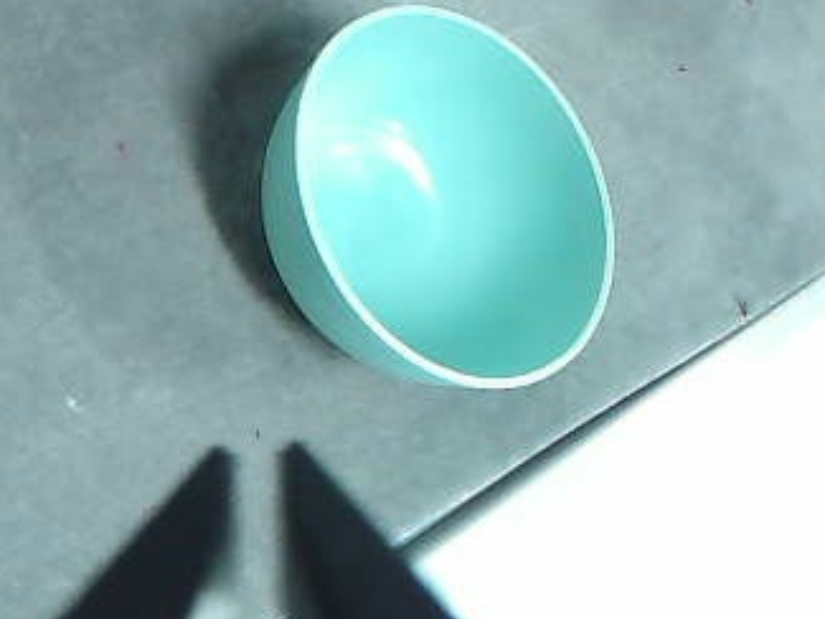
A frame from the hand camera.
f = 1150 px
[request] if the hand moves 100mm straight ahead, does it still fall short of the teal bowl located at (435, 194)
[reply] Yes.
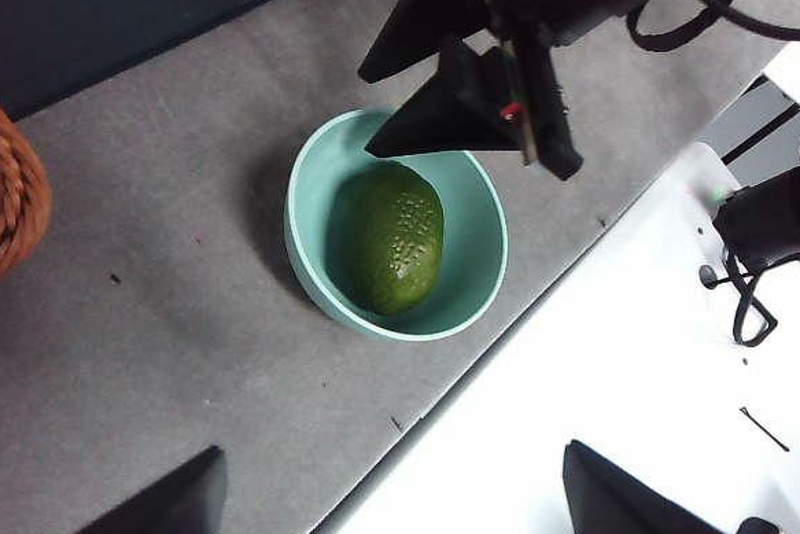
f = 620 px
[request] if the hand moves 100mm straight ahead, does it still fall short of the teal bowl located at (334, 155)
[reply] Yes.
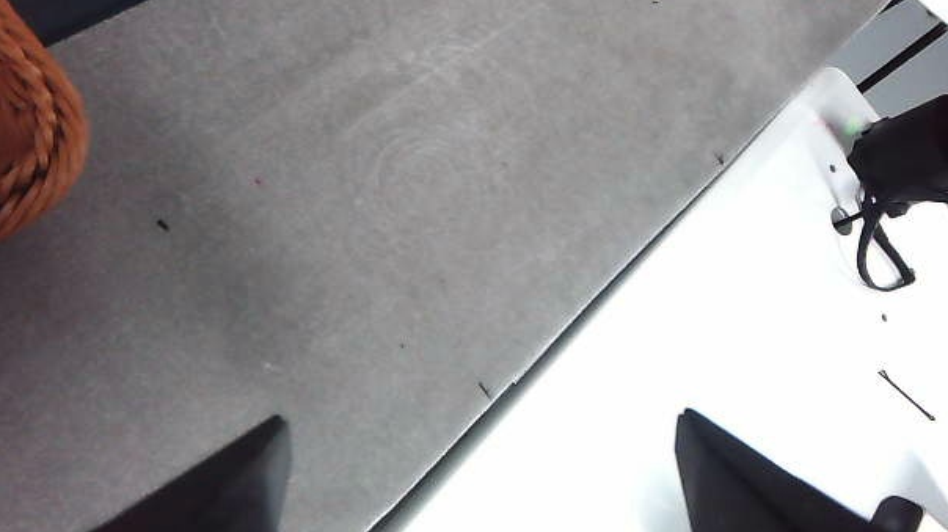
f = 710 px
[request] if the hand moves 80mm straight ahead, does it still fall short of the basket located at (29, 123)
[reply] Yes.
